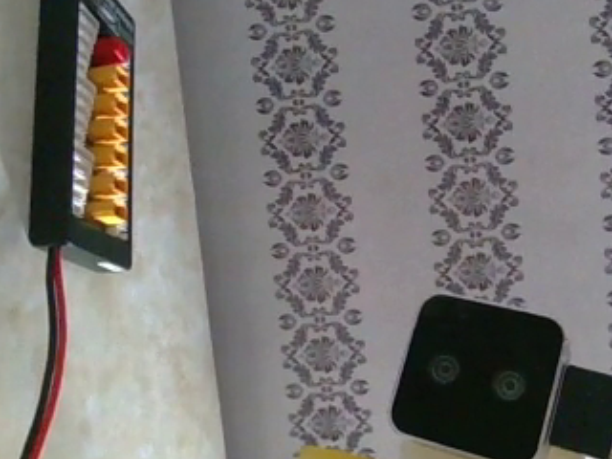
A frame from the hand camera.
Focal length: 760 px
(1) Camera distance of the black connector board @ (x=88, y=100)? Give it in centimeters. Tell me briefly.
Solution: The camera sees the black connector board @ (x=88, y=100) at a depth of 36.3 cm.
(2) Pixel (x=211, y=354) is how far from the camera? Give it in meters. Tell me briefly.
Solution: Looking through the camera, pixel (x=211, y=354) is about 0.559 m away.
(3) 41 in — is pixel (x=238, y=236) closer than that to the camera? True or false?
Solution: True.
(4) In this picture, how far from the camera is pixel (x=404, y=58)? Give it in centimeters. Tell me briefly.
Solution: Pixel (x=404, y=58) has a depth from the camera of 59.6 cm.
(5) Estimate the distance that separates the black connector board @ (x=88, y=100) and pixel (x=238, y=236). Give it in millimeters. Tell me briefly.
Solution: The vector from the black connector board @ (x=88, y=100) to pixel (x=238, y=236) has a length of 279 mm.
